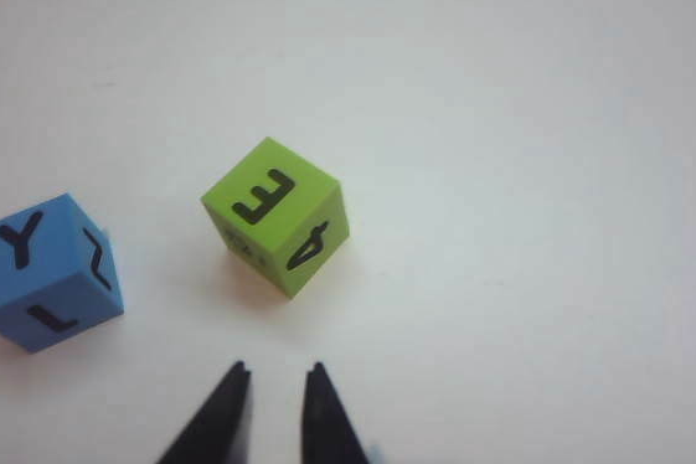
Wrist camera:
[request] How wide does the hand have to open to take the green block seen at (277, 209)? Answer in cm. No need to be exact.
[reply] 7 centimetres.
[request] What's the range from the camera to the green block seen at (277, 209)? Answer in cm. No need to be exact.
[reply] 27 centimetres.
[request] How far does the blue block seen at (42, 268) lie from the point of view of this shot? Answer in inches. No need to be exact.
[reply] 10 inches.
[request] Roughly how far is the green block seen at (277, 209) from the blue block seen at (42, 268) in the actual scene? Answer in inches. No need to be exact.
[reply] 4 inches.
